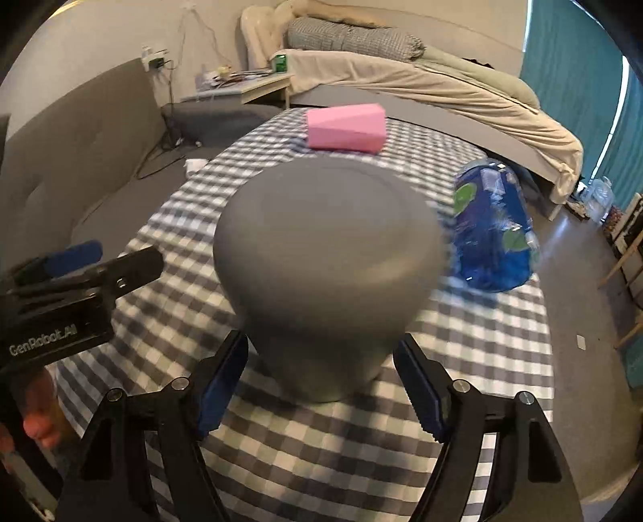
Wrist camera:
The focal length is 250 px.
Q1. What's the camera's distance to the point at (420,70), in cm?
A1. 89.2

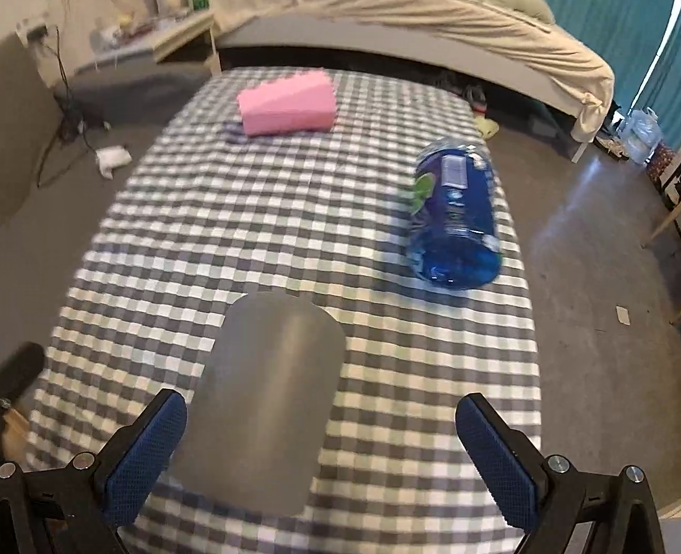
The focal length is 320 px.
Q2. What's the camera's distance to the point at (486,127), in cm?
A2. 124.6

